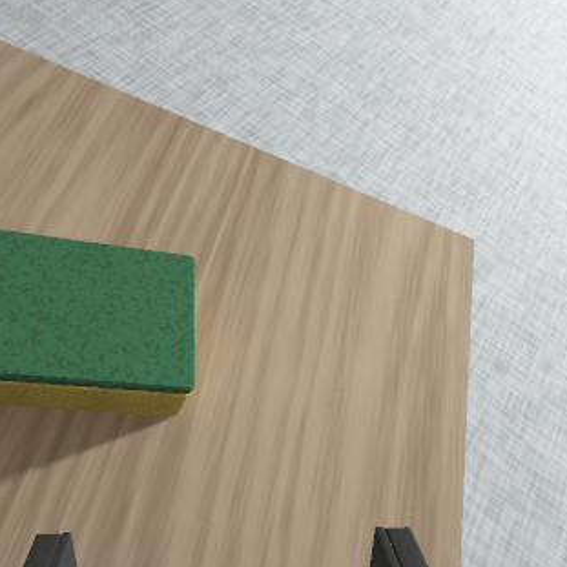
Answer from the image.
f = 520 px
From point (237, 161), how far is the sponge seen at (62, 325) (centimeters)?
16.3 cm
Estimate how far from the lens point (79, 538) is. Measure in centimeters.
17.4 cm
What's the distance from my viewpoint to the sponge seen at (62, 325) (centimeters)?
18.3 cm
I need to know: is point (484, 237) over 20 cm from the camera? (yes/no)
yes
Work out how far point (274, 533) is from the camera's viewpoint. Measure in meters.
0.203 m
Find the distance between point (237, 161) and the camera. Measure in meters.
0.311 m
